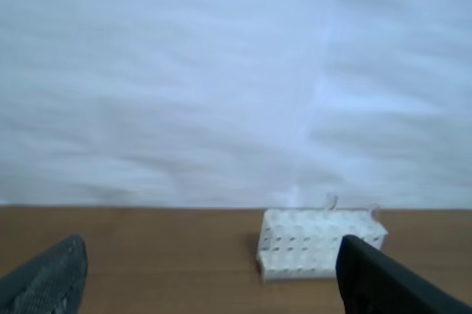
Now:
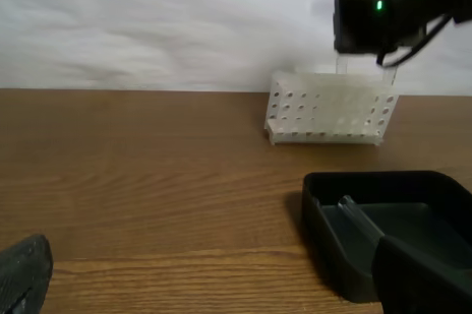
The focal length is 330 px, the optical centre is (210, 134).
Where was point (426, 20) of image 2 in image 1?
moved
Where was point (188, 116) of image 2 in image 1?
[186, 244]
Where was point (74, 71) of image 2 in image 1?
[81, 190]
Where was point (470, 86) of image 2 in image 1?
[469, 203]
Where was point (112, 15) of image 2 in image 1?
[119, 144]
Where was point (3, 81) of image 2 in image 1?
[13, 198]
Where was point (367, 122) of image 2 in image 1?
hidden
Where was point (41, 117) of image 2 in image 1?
[44, 246]
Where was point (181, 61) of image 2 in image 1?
[182, 182]
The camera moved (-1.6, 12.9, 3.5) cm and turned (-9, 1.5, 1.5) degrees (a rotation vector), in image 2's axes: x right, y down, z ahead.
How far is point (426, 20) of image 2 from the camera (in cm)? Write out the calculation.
In image 1: it moved, so can't triangulate
Depth ≈ 29.3 cm
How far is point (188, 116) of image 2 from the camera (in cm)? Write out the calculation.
In image 1: (186, 244)
Lens distortion: small
With the camera's turn undone = (186, 244) rotated by (9, -1.5, -1.5) degrees = (180, 190)
Disparity in y = 190 - 116 = 74 px
Pixels from centre = 190 - 134 = 56 px
Depth = (focal length × move down - pixels from centre × move ahead) / disparity = (330 × 12.9 - 56 × 3.5) / 74 = (4257 - 196) / 74 = 4061 / 74 = 54.9 cm
